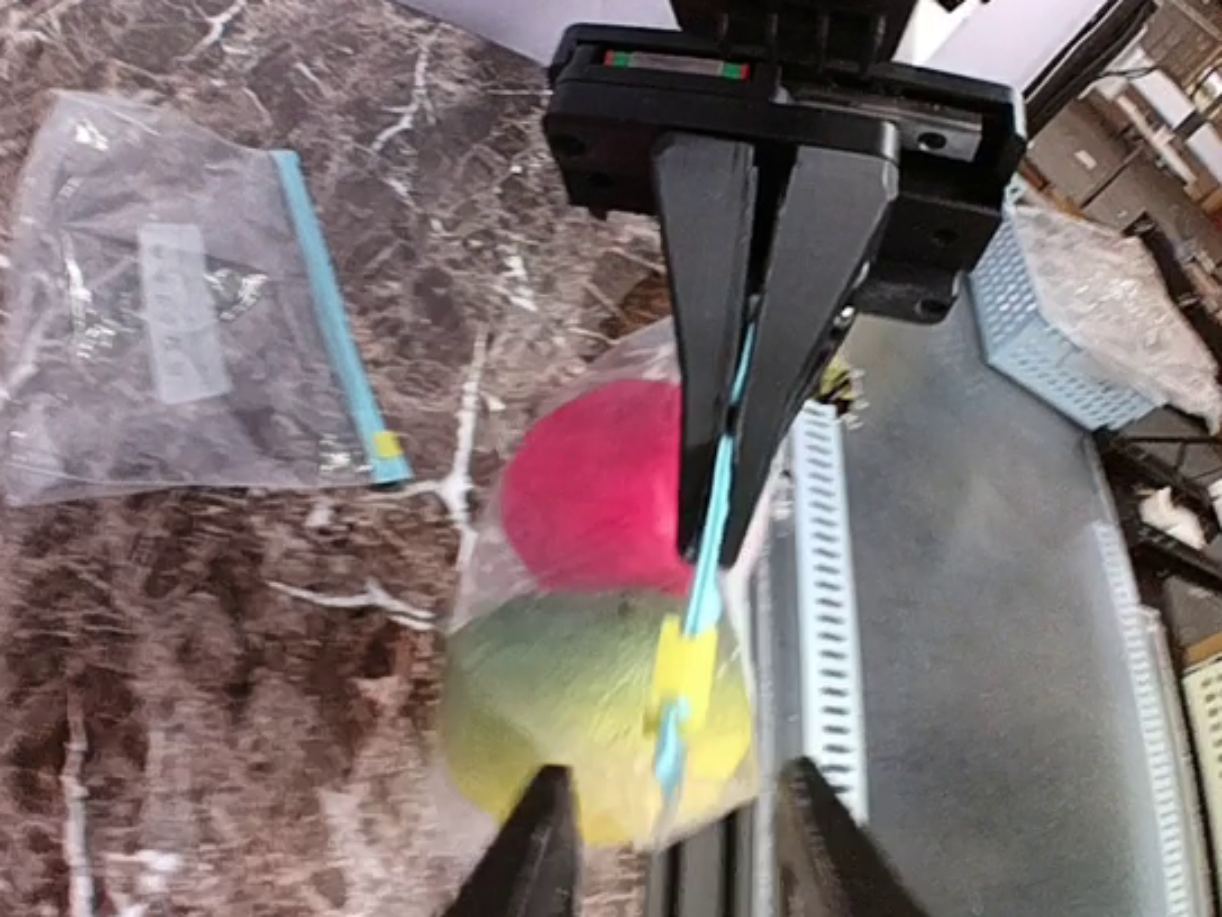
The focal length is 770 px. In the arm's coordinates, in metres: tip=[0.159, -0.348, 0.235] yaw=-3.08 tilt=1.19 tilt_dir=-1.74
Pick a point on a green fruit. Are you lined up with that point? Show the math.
Green fruit: pixel (551, 673)
Spot straight below the gripper: (390, 867)
Error right in the image ≈ -0.002 m
Error up in the image ≈ 0.031 m
Image right, in the arm's axes = (cos(yaw), sin(yaw)) = (cos(-3.08), sin(-3.08)) = (-0.998, -0.062)
Image up, in the arm's axes = (-sin(yaw), cos(yaw)) = (0.062, -0.998)
Move = error right * image right + error up * image up = -0.002 * (-0.998, -0.062) + 0.031 * (0.062, -0.998) = (0.004, -0.031) m
Goal = tip + move = (0.159, -0.348) + (0.004, -0.031) = (0.163, -0.379) m
Length of the move = sqrt(0.004^2 + (-0.031)^2) = 0.031 m
Lined up (within 0.02 m)? 0.031 >= 0.02, so no
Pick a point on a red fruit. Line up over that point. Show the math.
Red fruit: pixel (591, 482)
Spot straight below the gripper: (390, 867)
Error right in the image ≈ 0.012 m
Error up in the image ≈ 0.090 m
Image right, in the arm's axes = (cos(yaw), sin(yaw)) = (cos(-3.08), sin(-3.08)) = (-0.998, -0.062)
Image up, in the arm's axes = (-sin(yaw), cos(yaw)) = (0.062, -0.998)
Move = error right * image right + error up * image up = 0.012 * (-0.998, -0.062) + 0.090 * (0.062, -0.998) = (-0.006, -0.091) m
Goal = tip + move = (0.159, -0.348) + (-0.006, -0.091) = (0.153, -0.439) m
Length of the move = sqrt((-0.006)^2 + (-0.091)^2) = 0.091 m
Lined up to begin with (within 0.02 m)? 0.091 >= 0.02, so no
